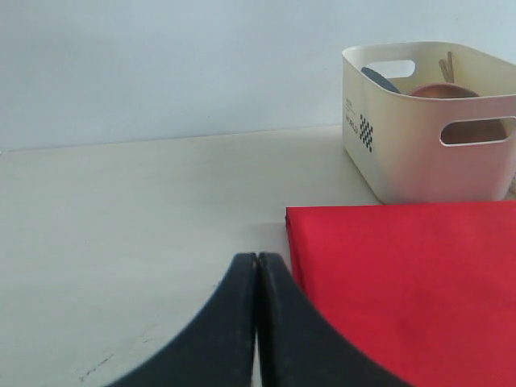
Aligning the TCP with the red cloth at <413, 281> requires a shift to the right.
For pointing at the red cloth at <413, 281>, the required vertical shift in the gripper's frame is down.
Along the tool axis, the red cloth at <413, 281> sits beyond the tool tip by 7.8 inches.
